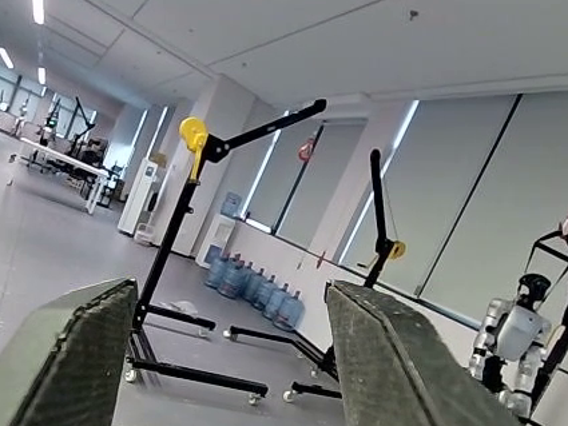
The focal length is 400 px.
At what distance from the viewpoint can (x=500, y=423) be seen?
2.22 inches

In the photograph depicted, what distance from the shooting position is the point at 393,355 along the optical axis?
0.219 feet

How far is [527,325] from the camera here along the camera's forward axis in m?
1.916

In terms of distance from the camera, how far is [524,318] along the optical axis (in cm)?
192.1

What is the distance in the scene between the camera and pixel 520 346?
1927 millimetres

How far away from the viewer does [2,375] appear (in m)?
0.053

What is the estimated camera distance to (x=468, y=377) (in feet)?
0.208

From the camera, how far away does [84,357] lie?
0.215ft

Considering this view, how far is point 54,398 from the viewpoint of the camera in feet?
0.180
